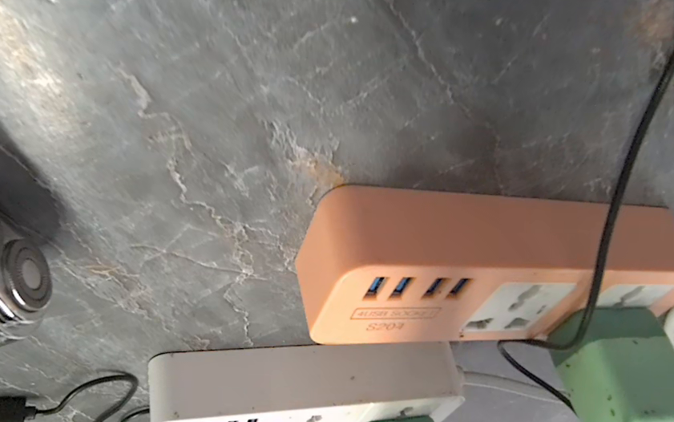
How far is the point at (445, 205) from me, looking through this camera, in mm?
approx. 191 millimeters

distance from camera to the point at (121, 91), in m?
approx. 0.138 meters

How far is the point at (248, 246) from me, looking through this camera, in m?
approx. 0.195 meters

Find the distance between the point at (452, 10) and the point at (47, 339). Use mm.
approx. 191 millimeters

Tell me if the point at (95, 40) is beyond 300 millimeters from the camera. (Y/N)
N

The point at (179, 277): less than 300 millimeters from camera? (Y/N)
Y

